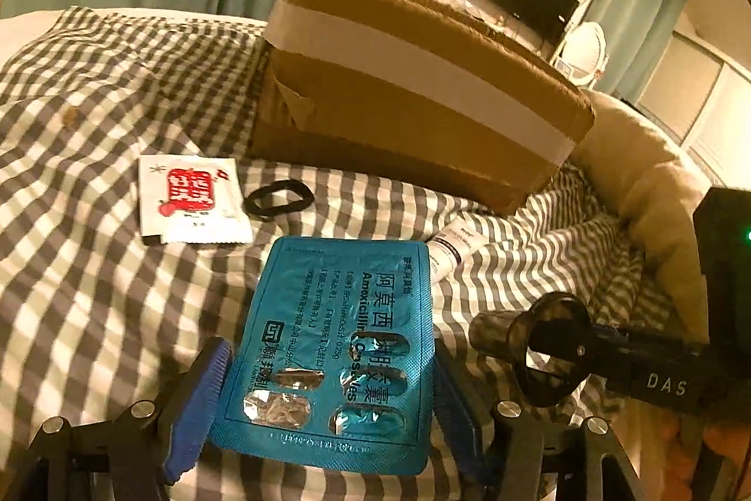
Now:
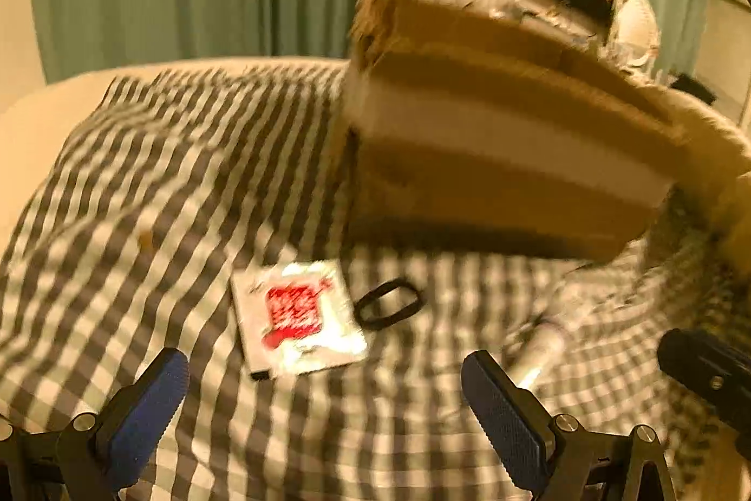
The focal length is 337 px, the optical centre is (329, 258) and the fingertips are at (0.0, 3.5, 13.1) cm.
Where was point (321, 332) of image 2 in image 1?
[212, 209]
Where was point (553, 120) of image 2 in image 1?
[451, 57]
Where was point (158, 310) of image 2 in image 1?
[67, 172]
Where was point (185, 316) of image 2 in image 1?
[91, 179]
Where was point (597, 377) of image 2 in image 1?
[490, 305]
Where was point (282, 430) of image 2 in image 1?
[165, 288]
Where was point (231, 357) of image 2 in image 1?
[127, 221]
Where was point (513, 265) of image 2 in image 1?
[405, 188]
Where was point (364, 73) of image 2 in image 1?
[282, 0]
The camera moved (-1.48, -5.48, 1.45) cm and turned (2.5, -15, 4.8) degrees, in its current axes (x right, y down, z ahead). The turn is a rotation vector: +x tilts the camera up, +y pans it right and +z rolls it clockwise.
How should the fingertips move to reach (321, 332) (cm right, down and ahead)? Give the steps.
Match in image 1: (212, 209)
Lens distortion: small
Corrected for the turn = (212, 209) rotated by (-2.5, 15, -4.8) degrees = (302, 232)
Shift in y = 232 − 332 = -100 px
Pixels from centre = 232 − 258 = -26 px
Depth = (focal length × move down − pixels from centre × move ahead) ÷ shift = (337 × (-5.48) − (-26) × 1.45) ÷ (-100) = (-1846.76 − (-37.7)) ÷ (-100) = -1809.06 ÷ (-100) = 18.1 cm
Right of the camera = (x − centre x) × depth ÷ focal length = (321 − 329) × 18.1 ÷ 337 = -0.4 cm
Down from the camera = (y − centre y) × depth ÷ focal length = (332 − 258) × 18.1 ÷ 337 = 4.0 cm
Offset = (right, down, depth) − fingertips = (-0.4, 4.0, 18.1) − (0.0, 3.5, 13.1) = (-0.4, 0.5, 5.0) cm
Is that point where the fingertips would close? no
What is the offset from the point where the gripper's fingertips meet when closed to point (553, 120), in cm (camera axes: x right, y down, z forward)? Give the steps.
Match in image 1: (451, 57)
Lens distortion: too large to triangulate
Depth by eye ≈ 13.9 cm
Right of the camera ≈ 12.0 cm
Down from the camera ≈ -7.3 cm
Offset = (right, down, depth) − fingertips = (12.0, -7.3, 13.9) − (0.0, 3.5, 13.1) = (12.0, -10.8, 0.8) cm
Is that point where the fingertips would close? no
